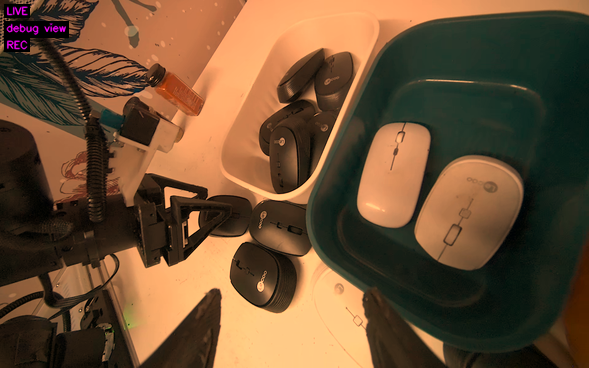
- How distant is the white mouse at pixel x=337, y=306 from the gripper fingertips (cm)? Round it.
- Something like 12 cm.
